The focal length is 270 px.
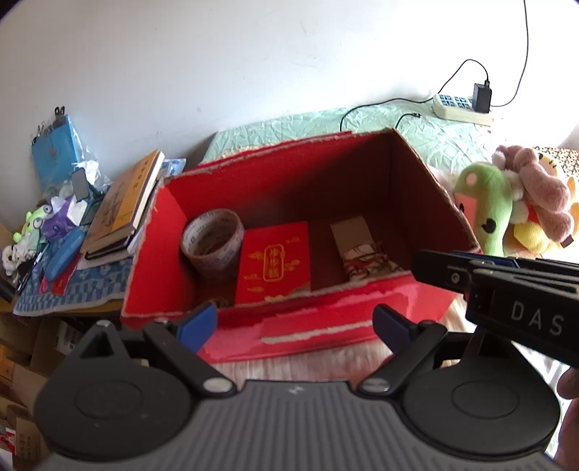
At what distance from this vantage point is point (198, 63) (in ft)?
1.675

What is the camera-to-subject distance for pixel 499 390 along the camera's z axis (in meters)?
0.047

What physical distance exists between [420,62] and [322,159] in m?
0.497

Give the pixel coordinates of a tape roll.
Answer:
[212,243]

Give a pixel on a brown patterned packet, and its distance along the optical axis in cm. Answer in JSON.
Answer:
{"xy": [362, 246], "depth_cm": 31.0}

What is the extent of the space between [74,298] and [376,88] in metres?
0.849

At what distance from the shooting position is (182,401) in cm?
5.0

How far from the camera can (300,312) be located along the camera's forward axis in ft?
0.607

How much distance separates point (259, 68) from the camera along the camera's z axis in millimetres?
539

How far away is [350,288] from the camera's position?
0.170m

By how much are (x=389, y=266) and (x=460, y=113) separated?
0.480 m

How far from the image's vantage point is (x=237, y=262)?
0.326 metres

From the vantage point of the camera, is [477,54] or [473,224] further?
[477,54]

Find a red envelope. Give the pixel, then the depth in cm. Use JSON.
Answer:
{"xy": [277, 261], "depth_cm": 29.8}

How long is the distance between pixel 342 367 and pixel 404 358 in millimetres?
208

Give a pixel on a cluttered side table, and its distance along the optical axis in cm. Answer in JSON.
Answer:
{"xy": [72, 290], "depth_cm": 40.9}

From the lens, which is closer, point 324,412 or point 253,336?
point 324,412

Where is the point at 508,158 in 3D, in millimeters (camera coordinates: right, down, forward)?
(281, -109, 266)

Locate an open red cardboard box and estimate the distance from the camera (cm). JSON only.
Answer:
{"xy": [253, 188], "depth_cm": 33.4}

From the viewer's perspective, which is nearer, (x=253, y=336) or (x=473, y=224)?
(x=253, y=336)

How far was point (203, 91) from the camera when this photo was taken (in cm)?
56.9

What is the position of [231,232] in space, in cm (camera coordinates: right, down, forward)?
(-9.7, -1.1, 38.0)
